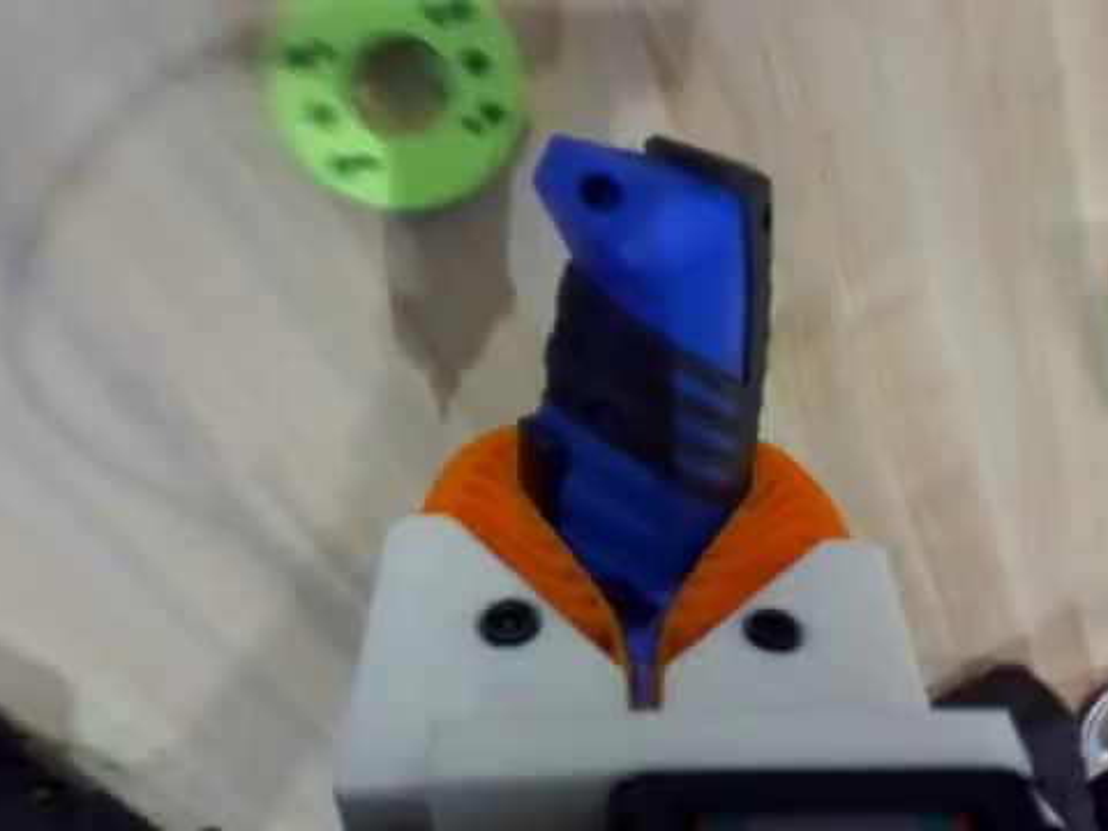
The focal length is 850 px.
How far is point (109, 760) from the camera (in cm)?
40.2
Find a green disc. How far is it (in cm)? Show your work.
Pixel: (412, 169)
Endpoints: (268, 105), (522, 105)
Size in the image = 522 - 268 = 254 px
Actual size ≈ 8.8 cm
Distance = focal length × actual size / size in the image = 850 × 8.8 / 254 = 29.4 cm
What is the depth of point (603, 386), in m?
0.171
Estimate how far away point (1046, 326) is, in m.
0.462
